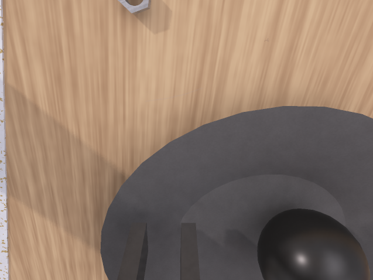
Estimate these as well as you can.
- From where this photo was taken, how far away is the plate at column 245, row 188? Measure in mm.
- ~101 millimetres.
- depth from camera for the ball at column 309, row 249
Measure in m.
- ~0.077 metres.
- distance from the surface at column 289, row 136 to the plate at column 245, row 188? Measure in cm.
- ~3.3 centimetres.
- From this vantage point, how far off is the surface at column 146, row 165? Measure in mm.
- ~83 millimetres.
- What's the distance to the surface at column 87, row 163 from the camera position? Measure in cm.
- ~10.0 centimetres.
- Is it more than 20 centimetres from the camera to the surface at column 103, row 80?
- No.
